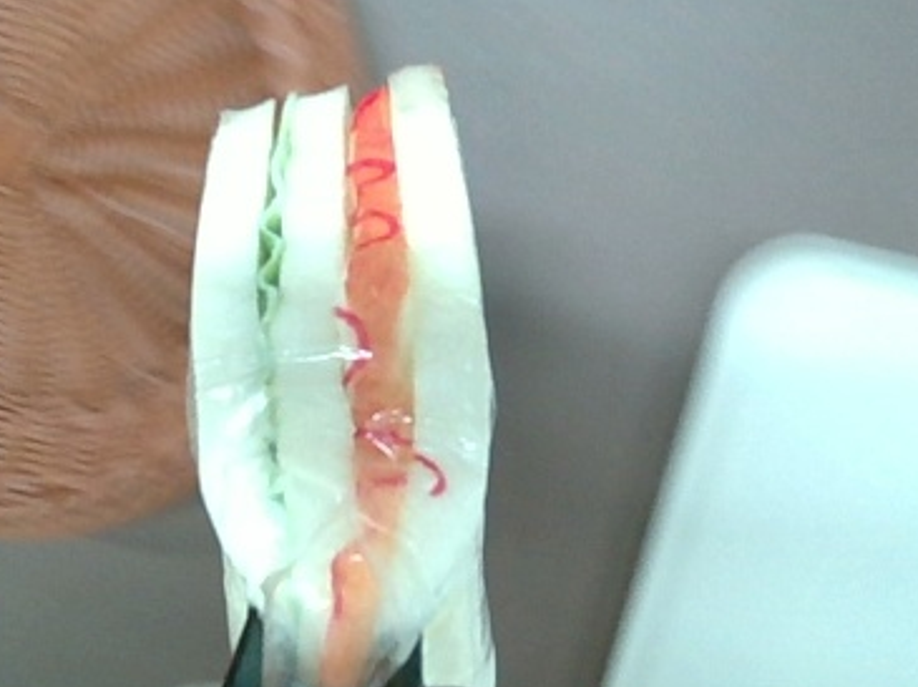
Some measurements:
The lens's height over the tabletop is 391 mm.
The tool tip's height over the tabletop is 243 mm.
